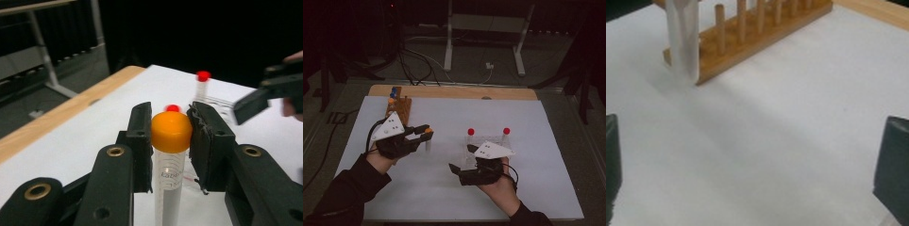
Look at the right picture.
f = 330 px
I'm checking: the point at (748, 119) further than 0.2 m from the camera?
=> Yes.
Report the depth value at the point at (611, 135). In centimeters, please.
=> 8.1 cm.
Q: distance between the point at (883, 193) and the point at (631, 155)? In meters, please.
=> 0.247 m.
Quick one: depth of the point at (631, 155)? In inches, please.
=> 11.4 in.
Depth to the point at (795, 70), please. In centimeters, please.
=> 38.3 cm.
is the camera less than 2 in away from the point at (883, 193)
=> No.
